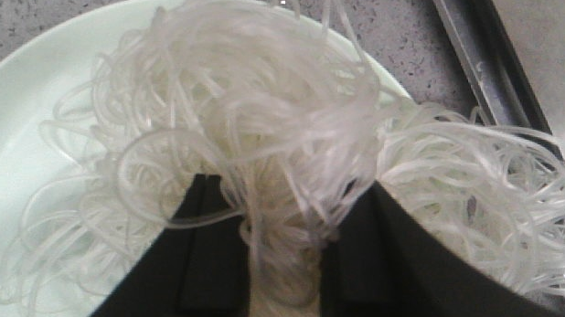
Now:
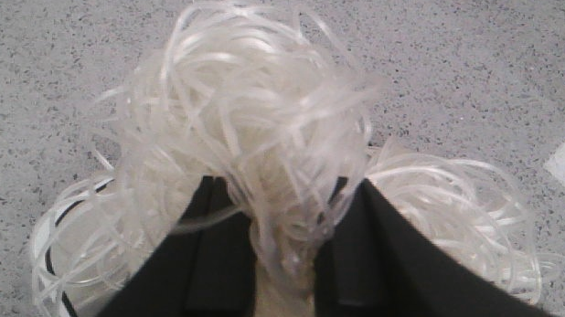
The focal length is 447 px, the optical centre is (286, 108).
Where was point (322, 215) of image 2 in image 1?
moved
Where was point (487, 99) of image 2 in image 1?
out of view
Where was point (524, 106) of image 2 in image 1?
out of view
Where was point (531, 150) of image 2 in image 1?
out of view
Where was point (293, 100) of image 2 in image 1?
moved
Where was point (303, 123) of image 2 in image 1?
moved
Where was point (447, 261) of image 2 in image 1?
on the gripper
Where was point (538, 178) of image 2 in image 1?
out of view
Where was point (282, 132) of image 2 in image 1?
moved
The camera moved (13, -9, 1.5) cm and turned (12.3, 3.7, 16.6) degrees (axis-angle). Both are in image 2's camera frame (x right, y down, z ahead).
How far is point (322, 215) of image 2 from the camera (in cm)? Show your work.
Same point in image 1: it moved, so can't triangulate
Depth by eye ≈ 9.5 cm
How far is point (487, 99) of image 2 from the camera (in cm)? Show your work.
Same point in image 1: out of view, so can't triangulate
Depth by eye ≈ 27.5 cm
